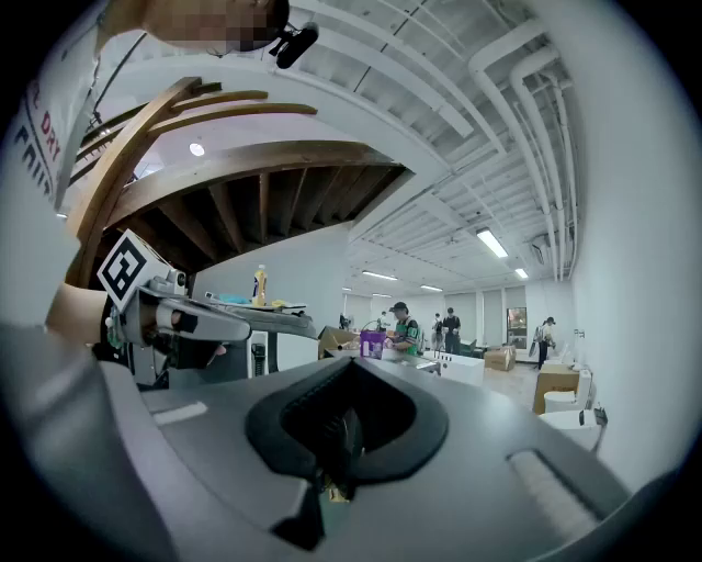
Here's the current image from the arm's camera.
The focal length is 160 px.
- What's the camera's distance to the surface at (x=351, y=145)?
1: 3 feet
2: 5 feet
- 1
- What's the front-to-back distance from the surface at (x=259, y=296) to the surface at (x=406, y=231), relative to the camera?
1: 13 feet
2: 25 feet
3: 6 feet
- 3
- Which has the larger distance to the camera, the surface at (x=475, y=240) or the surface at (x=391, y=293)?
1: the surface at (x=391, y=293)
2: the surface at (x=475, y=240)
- 1
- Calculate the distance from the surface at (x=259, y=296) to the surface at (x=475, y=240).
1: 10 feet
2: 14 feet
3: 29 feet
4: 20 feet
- 1
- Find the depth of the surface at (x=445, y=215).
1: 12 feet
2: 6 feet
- 2
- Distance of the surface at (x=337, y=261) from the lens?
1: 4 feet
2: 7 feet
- 2
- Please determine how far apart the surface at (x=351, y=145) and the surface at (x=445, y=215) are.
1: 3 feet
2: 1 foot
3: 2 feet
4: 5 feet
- 4
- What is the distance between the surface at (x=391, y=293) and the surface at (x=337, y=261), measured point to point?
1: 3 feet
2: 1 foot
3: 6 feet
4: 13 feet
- 4
